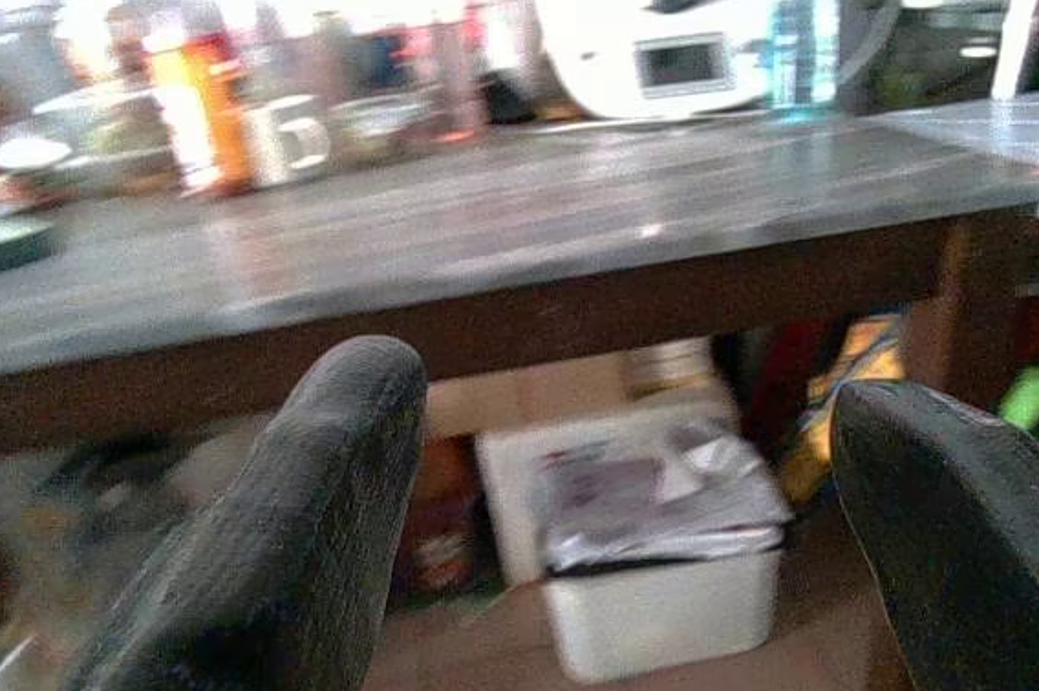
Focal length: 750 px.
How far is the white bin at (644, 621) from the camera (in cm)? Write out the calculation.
Real size ≈ 30.6 cm
Opposite edges: (553, 633), (772, 605)
Size in pixels = √((772 − 553)² + (633 − 605)²) = 221 px
Distance from the camera = focal length × real size / size in pixels = 750 × 30.6 / 221 = 103.8 cm
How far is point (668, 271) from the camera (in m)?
0.533
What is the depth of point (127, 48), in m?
0.947
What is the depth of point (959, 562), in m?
0.073
